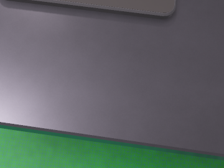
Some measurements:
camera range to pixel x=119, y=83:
22.7 cm
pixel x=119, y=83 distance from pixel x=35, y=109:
7.2 cm
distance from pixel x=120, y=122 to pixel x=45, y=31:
10.1 cm
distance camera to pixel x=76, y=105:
21.7 cm
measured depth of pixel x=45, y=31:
23.3 cm
